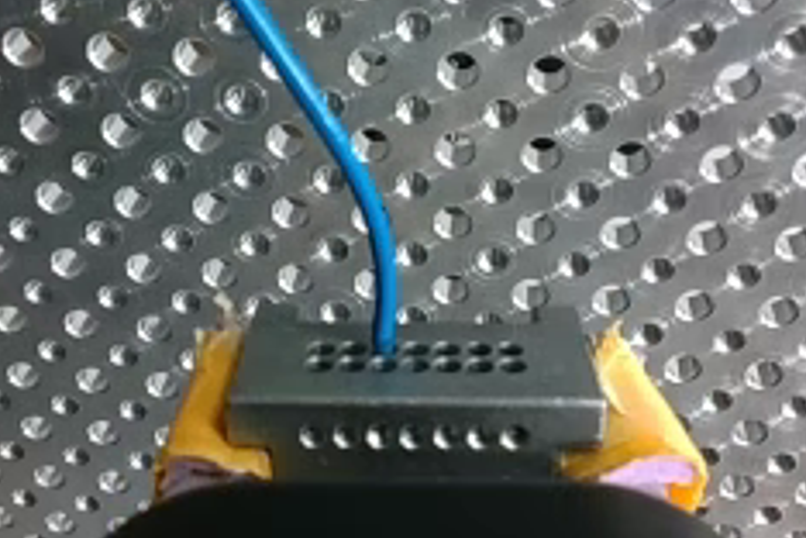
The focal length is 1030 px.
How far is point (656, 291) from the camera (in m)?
0.256
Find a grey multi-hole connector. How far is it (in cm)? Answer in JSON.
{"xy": [463, 408], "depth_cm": 11.2}
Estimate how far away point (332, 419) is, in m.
0.112
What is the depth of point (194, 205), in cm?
25.8
